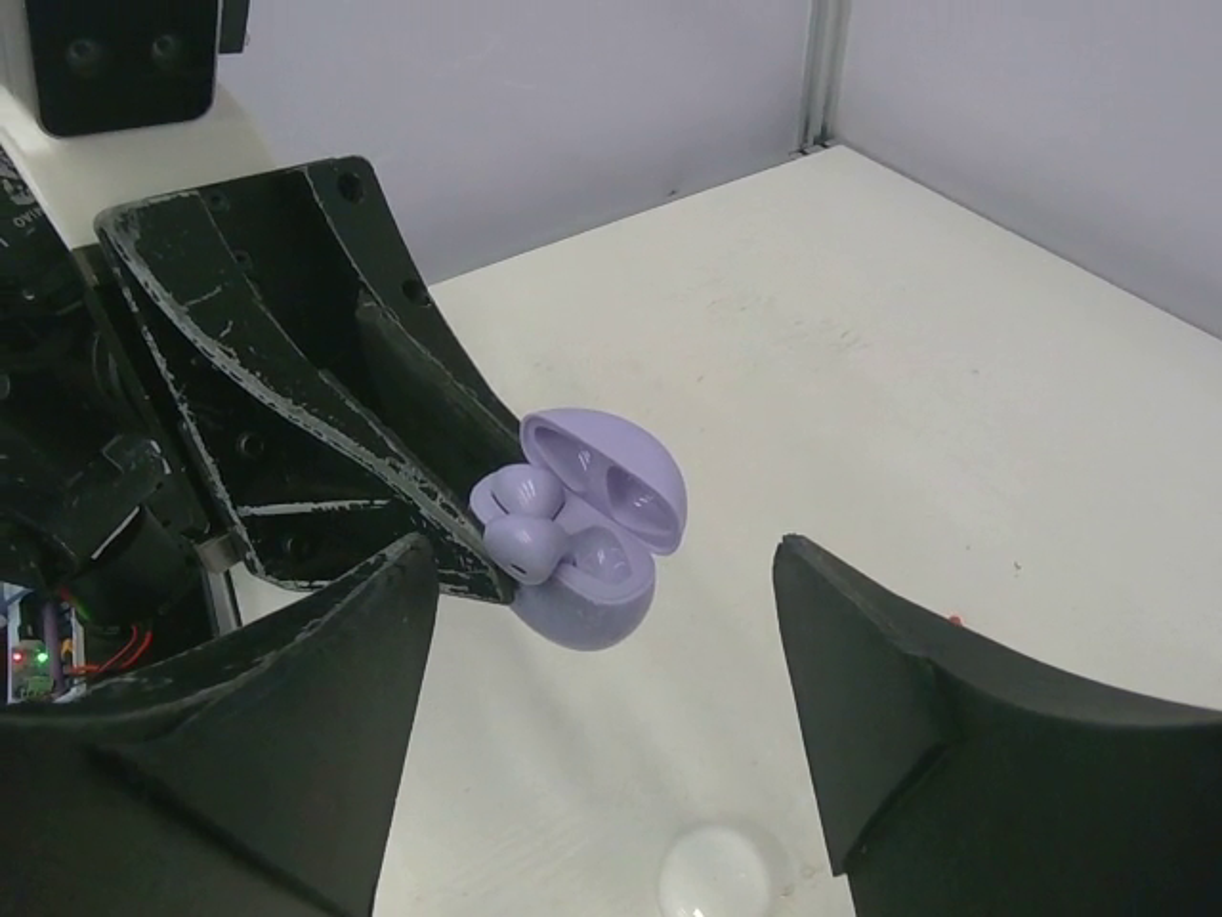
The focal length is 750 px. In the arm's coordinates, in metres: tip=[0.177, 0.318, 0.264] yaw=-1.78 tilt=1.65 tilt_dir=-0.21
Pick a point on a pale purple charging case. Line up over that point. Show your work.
Pale purple charging case: at (621, 516)
Spot straight below the gripper: (612, 591)
Error right in the picture ~ 0.003 m
Error up in the picture ~ 0.016 m
Picture right, in the arm's axes = (cos(yaw), sin(yaw)) = (cos(-1.78), sin(-1.78)) = (-0.208, -0.978)
Picture up, in the arm's axes = (-sin(yaw), cos(yaw)) = (0.978, -0.208)
Move = error right * picture right + error up * picture up = 0.003 * (-0.208, -0.978) + 0.016 * (0.978, -0.208) = (0.015, -0.006) m
New position = tip + move = (0.177, 0.318) + (0.015, -0.006) = (0.192, 0.312) m
Distance to move = sqrt(0.015**2 + (-0.006)**2) = 0.016 m
Already lined up (within 0.02 m)? 0.016 < 0.02, so yes
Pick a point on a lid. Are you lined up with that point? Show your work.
Lid: at (608, 459)
Spot straight below the gripper: (612, 591)
Error right in the picture ~ 0.001 m
Error up in the picture ~ 0.022 m
Picture right, in the arm's axes = (cos(yaw), sin(yaw)) = (cos(-1.78), sin(-1.78)) = (-0.208, -0.978)
Picture up, in the arm's axes = (-sin(yaw), cos(yaw)) = (0.978, -0.208)
Move = error right * picture right + error up * picture up = 0.001 * (-0.208, -0.978) + 0.022 * (0.978, -0.208) = (0.021, -0.006) m
New position = tip + move = (0.177, 0.318) + (0.021, -0.006) = (0.198, 0.312) m
Distance to move = sqrt(0.021**2 + (-0.006)**2) = 0.022 m
Lined up (within 0.02 m)? 0.022 >= 0.02, so no
